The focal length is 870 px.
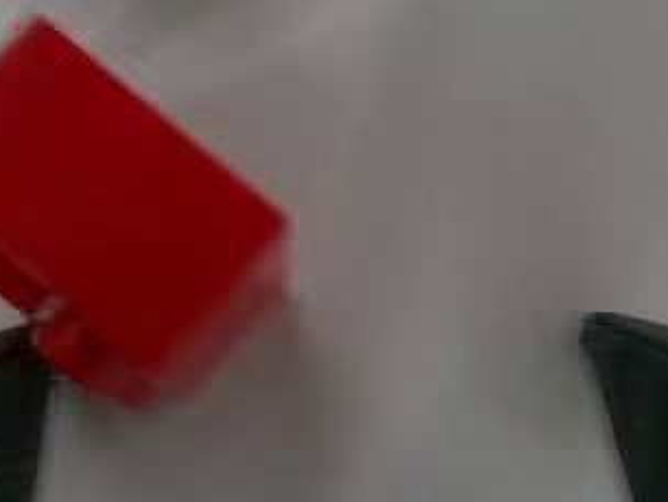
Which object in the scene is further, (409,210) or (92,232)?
(409,210)

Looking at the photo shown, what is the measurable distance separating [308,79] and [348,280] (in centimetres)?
2.8

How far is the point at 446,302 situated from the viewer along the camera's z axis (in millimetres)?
110

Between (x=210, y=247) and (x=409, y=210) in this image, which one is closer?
(x=210, y=247)

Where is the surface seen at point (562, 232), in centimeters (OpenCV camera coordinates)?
(2.9, -0.2, 11.2)

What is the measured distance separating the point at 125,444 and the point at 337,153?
4.6 cm

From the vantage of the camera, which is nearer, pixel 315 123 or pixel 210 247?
pixel 210 247

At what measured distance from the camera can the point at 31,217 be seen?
8.3 centimetres

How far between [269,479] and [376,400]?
0.053 feet

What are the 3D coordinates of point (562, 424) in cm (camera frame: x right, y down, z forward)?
(2.8, 2.1, 10.6)

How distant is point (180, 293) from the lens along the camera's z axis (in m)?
0.083

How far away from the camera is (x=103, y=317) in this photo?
8.1 cm

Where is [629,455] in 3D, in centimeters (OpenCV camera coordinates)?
(3.1, 2.1, 9.1)

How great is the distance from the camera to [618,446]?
94 millimetres

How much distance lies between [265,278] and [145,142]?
19 mm

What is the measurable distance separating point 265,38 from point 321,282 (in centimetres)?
3.5

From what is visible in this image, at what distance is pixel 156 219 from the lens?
84mm

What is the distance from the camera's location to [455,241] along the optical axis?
11.2cm

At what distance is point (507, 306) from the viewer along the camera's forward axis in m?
0.110

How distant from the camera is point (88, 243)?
0.083 m
